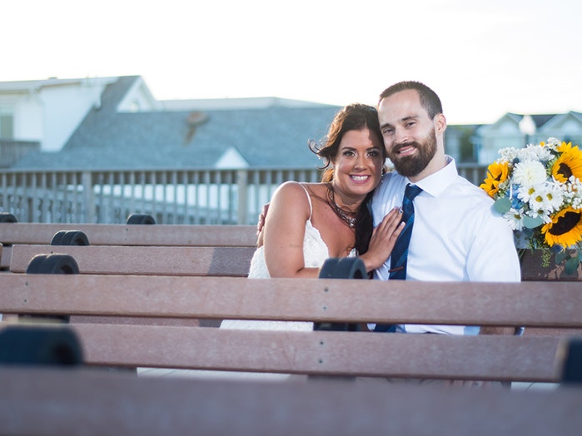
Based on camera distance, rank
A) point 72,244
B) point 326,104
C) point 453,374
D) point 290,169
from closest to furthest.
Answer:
1. point 453,374
2. point 72,244
3. point 290,169
4. point 326,104

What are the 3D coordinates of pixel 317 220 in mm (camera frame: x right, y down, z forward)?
(116, 13, 4124)

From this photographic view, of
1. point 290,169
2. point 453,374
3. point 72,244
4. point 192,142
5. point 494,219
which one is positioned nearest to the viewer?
point 453,374

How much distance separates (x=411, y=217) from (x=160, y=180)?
23.0 feet

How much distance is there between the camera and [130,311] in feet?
9.43

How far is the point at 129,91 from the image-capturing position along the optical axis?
39502 millimetres

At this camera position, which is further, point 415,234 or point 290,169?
point 290,169

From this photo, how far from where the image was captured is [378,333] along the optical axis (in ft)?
8.64

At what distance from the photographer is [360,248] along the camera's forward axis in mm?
4100

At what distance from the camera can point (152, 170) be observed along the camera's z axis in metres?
9.71

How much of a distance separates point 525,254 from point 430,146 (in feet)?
1.90

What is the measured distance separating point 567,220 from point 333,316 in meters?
1.38

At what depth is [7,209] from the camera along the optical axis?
32.8 feet

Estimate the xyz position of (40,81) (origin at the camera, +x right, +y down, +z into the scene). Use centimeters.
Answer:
(-922, -504, 3508)

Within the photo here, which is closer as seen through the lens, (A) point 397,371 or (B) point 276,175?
(A) point 397,371

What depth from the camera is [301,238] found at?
3.95 meters

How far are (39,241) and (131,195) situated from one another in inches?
174

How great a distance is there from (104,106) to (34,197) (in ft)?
98.2

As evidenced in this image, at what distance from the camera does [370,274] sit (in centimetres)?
386

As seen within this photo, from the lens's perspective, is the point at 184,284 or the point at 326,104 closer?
the point at 184,284

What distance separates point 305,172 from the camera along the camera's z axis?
931 centimetres

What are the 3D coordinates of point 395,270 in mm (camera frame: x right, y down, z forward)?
(406, 206, 3715)

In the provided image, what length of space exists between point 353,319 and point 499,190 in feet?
4.33
